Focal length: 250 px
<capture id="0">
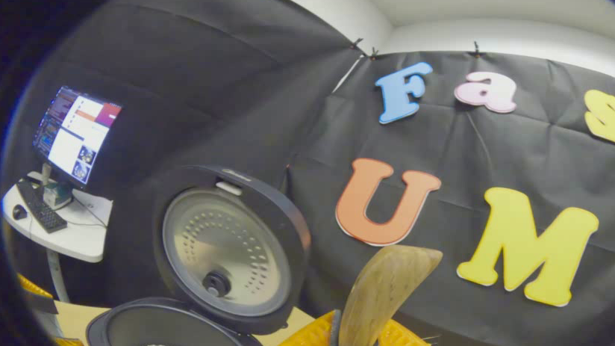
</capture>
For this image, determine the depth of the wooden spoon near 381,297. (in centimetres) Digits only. 7.8
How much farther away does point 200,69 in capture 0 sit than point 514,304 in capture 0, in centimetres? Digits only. 59.2
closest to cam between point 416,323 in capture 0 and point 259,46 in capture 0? point 416,323 in capture 0
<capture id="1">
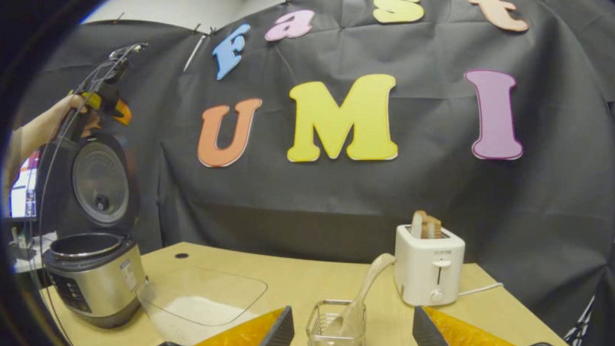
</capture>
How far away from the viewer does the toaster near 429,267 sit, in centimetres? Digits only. 37.6
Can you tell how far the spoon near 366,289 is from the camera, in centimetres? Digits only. 29.2
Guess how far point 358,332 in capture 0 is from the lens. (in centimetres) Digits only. 7.7
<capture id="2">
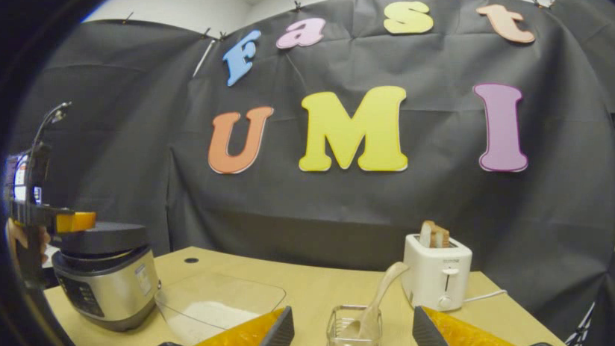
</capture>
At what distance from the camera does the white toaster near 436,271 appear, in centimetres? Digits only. 38.3
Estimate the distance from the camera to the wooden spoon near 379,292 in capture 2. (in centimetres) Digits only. 30.1
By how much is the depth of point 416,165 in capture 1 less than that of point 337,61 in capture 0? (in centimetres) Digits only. 54.6
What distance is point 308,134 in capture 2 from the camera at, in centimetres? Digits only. 81.6
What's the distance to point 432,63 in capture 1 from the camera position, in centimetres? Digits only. 58.8
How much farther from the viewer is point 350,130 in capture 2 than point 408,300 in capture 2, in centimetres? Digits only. 29.7
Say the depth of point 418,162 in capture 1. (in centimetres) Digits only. 59.5
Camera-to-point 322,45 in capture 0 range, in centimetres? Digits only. 109.5
